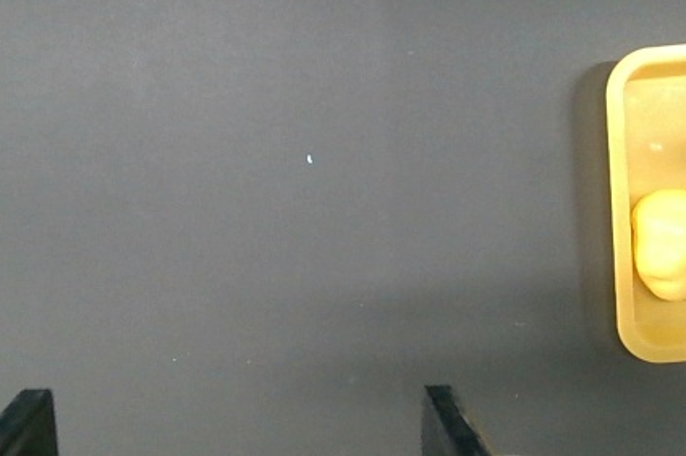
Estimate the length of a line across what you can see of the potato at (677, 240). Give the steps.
Real span ≈ 8.9 cm
Edges: (677, 190), (677, 299)
Apparent span = 299 - 190 = 109 px
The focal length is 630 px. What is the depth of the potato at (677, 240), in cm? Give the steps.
Distance from the camera = focal length * real span / apparent span = 630 * 8.9 / 109 = 51.4 cm
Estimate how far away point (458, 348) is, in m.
0.56
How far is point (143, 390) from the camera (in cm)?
56.6
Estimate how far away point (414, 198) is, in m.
0.55
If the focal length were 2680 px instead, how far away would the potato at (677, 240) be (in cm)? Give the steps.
Distance from the camera = focal length * real span / apparent span = 2680 * 8.9 / 109 = 218.8 cm
